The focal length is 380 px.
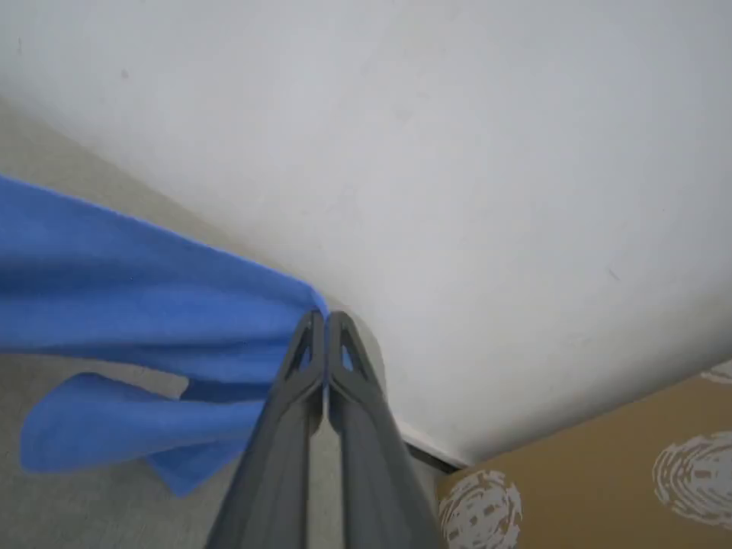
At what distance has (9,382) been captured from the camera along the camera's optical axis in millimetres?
196

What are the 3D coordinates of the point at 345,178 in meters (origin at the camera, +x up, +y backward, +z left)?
(0.122, -0.490, 0.027)

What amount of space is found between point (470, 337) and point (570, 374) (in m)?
0.204

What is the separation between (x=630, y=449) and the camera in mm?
600

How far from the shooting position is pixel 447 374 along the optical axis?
0.688m

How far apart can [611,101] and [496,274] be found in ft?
0.780

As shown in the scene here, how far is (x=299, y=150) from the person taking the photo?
18.57 inches

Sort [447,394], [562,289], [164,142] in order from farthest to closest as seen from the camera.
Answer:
1. [447,394]
2. [562,289]
3. [164,142]

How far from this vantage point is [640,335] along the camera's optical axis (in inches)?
24.36

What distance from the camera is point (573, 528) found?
1.933 ft

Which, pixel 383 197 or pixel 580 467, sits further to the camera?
pixel 580 467

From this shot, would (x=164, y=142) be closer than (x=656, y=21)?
No

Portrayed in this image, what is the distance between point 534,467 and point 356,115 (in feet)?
2.235

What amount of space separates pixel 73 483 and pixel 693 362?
0.848 meters

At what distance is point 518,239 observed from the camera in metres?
0.531

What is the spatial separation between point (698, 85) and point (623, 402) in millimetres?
542

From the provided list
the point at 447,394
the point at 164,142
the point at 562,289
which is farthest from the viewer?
the point at 447,394

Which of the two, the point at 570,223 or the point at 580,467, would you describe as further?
the point at 580,467

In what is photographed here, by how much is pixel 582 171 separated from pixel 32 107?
693 millimetres

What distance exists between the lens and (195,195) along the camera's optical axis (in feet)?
1.673

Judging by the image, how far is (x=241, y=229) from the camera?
1.757 ft

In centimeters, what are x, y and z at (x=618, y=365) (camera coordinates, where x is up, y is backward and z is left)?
(-15.5, -65.9, -42.5)

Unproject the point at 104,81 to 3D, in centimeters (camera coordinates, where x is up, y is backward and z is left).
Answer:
(23.3, -43.3, 31.3)
